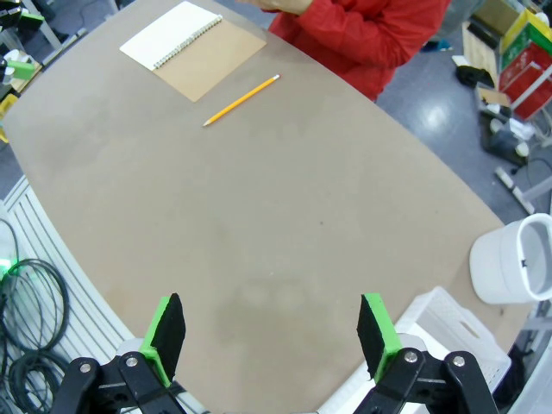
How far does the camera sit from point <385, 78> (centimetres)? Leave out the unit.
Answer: 75.7
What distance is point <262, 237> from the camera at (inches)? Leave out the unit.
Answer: 19.3
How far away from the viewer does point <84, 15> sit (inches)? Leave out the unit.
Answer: 71.5
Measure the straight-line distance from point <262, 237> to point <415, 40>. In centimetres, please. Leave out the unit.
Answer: 50.3
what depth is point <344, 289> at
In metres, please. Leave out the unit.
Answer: 0.472
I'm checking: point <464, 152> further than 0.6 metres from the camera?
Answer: Yes
